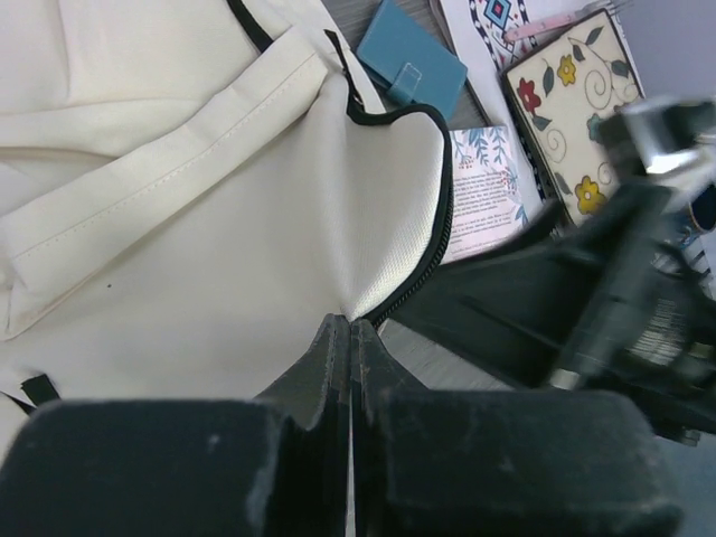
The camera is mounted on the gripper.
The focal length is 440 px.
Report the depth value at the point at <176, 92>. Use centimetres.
The depth is 29.9 centimetres.
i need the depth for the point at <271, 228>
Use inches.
12.9 inches from the camera.
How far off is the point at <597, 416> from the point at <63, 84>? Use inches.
Close to 13.2 inches.
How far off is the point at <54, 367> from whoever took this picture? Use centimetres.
Around 26.7 centimetres.
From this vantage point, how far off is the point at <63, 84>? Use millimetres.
Close to 269 millimetres.
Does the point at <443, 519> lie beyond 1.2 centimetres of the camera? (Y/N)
Y
